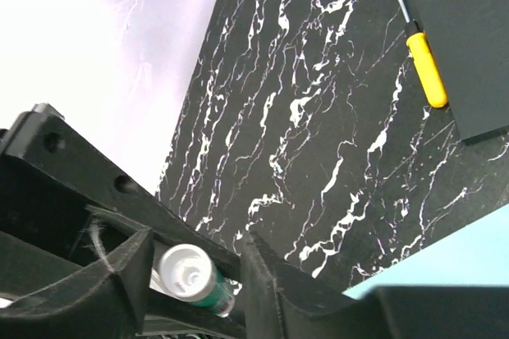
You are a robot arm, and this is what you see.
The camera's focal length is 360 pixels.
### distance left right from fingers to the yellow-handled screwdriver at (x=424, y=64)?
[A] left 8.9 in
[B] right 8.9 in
B

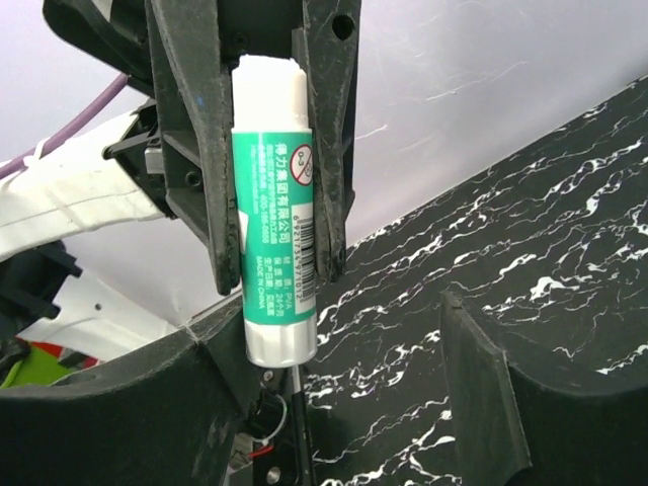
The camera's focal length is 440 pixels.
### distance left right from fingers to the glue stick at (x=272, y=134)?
Left 0.6 in.

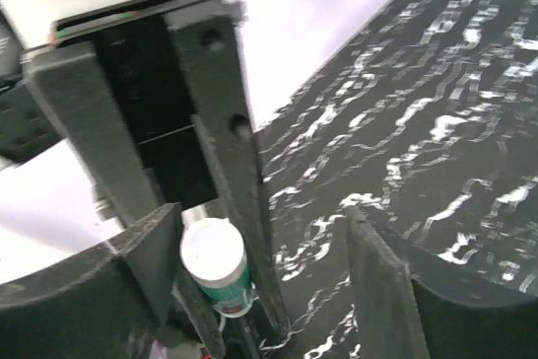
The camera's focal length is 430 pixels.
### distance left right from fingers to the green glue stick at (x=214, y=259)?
Left 0.6 in.

